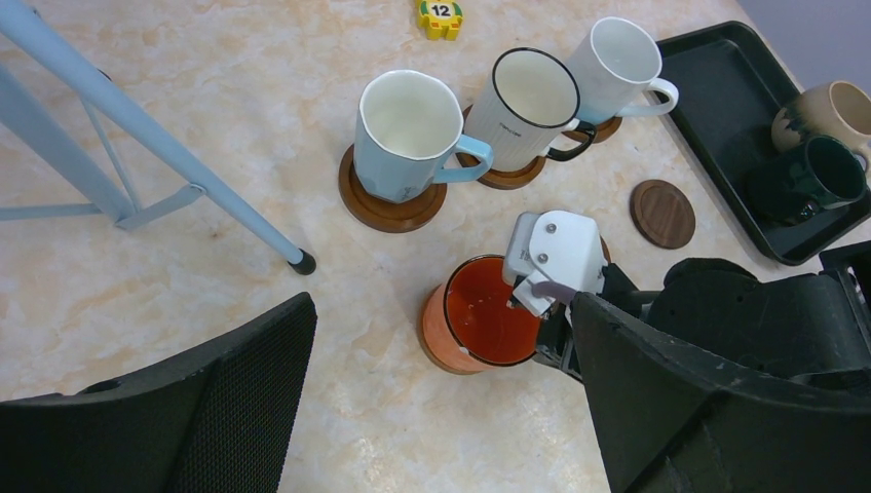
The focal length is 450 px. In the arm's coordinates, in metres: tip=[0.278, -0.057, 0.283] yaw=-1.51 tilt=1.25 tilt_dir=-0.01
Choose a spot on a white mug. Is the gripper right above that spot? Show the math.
White mug: pixel (409, 138)
Where the gripper would land: (374, 377)
Error right in the picture ≈ 0.015 m
Error up in the picture ≈ 0.215 m
Picture right, in the arm's axes = (cos(yaw), sin(yaw)) = (cos(-1.51), sin(-1.51)) = (0.061, -0.998)
Picture up, in the arm's axes = (-sin(yaw), cos(yaw)) = (0.998, 0.061)
Move = error right × picture right + error up × picture up = 0.015 × (0.061, -0.998) + 0.215 × (0.998, 0.061) = (0.215, -0.002) m
Goal = tip + move = (0.278, -0.057) + (0.215, -0.002) = (0.493, -0.059) m
Length of the move = √(0.215² + (-0.002)²) = 0.215 m
Lined up (within 0.02 m)? 0.215 ≥ 0.02, so no
